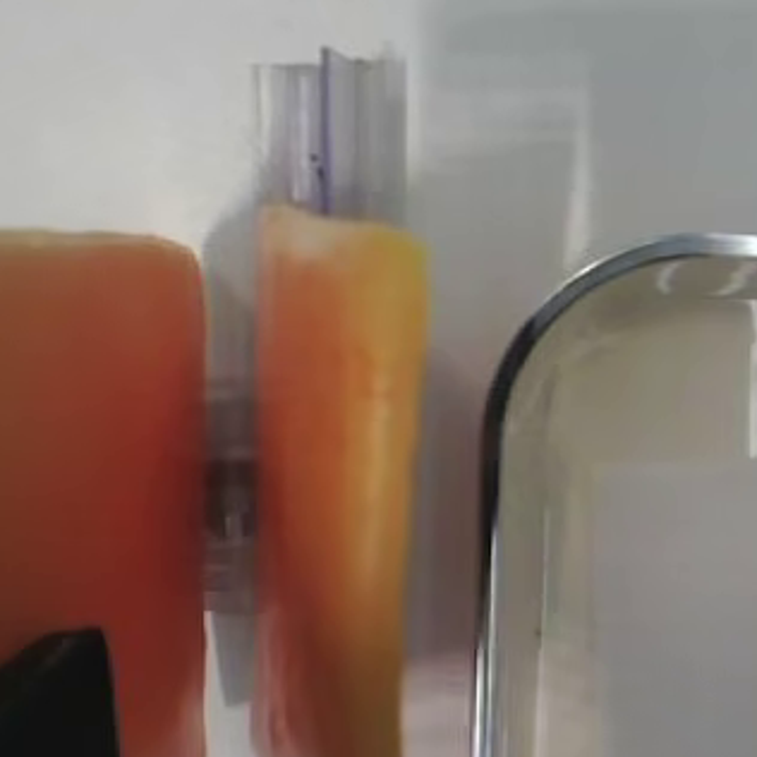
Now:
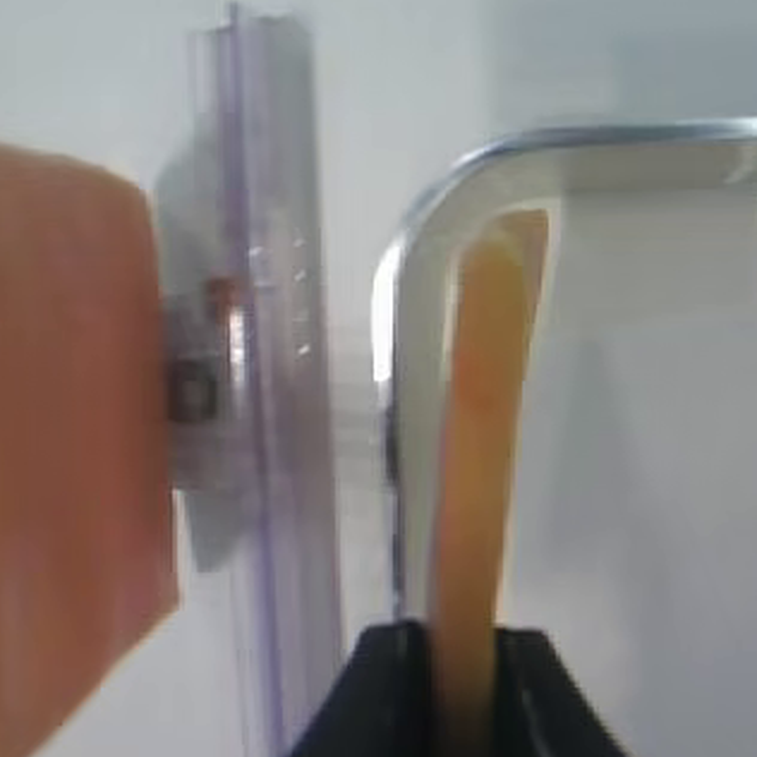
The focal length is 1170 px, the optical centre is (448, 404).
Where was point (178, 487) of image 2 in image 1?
[210, 609]
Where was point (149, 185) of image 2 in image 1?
[199, 244]
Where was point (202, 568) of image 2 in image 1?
[230, 702]
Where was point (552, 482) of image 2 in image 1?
[658, 622]
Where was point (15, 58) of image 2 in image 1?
[41, 77]
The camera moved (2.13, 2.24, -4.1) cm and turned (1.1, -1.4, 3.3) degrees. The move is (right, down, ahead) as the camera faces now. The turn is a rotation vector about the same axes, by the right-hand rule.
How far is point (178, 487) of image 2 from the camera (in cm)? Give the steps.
Same point in image 1: (210, 609)
Lens distortion: small
With the camera's turn undone = (210, 609) rotated by (-1.1, 1.4, -3.3) degrees = (252, 644)
Disparity in y = 644 − 487 = 157 px
Pixels from centre = 644 − 404 = 240 px
Depth = (focal length × move down − pixels from centre × move ahead) / disparity = (1170 × 2.24 − 240 × (-4.1)) / 157 = (2620.8 − (-984)) / 157 = 3604.8 / 157 = 23.0 cm
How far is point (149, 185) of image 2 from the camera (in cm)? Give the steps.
Same point in image 1: (199, 244)
Lens distortion: small
With the camera's turn undone = (199, 244) rotated by (-1.1, 1.4, -3.3) degrees = (221, 281)
Disparity in y = 281 − 185 = 96 px
Pixels from centre = 281 − 404 = -123 px
Depth = (focal length × move down − pixels from centre × move ahead) / disparity = (1170 × 2.24 − (-123) × (-4.1)) / 96 = (2620.8 − 504.3) / 96 = 2116.5 / 96 = 22.0 cm
